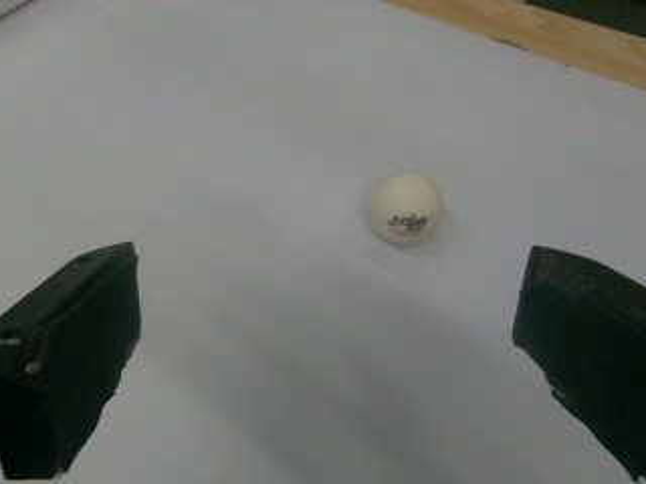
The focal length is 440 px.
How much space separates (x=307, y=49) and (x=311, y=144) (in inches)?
4.06

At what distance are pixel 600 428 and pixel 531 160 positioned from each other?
252mm

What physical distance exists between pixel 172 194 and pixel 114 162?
5.2cm

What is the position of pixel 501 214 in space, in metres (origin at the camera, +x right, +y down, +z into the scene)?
(0.105, -0.016, 0.272)

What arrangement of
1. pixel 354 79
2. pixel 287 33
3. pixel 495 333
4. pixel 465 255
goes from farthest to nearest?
pixel 287 33, pixel 354 79, pixel 465 255, pixel 495 333

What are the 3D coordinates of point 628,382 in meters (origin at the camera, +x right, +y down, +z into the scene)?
(0.046, 0.021, 0.070)

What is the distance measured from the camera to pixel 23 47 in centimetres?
34.0

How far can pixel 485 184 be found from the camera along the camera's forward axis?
11.17 inches

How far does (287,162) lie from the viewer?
28.7cm

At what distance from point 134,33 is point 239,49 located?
0.094 meters

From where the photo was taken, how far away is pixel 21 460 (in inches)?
2.37

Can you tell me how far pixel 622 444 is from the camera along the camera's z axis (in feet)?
0.235

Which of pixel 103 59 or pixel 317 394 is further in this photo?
pixel 103 59

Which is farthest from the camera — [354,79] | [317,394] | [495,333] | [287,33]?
[287,33]

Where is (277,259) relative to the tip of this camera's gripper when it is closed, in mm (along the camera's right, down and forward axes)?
(-24, 3, 136)

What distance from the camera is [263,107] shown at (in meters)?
0.313

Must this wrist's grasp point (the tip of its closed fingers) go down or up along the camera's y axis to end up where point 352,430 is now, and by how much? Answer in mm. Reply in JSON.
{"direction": "down", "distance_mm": 81}

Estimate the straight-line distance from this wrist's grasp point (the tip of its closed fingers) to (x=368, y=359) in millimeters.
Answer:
124

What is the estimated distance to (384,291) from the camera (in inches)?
9.53

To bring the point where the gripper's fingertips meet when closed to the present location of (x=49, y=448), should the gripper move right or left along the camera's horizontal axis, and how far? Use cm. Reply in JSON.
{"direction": "left", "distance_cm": 3.8}

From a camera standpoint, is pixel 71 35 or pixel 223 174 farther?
pixel 71 35

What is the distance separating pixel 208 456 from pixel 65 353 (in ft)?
0.513

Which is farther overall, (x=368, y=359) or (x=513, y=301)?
(x=513, y=301)

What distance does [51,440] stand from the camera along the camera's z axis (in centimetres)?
6.0

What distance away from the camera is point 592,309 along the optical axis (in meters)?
0.075

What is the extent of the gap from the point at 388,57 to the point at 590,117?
14.7cm

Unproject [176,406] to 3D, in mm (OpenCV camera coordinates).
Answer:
(-70, 79, 205)
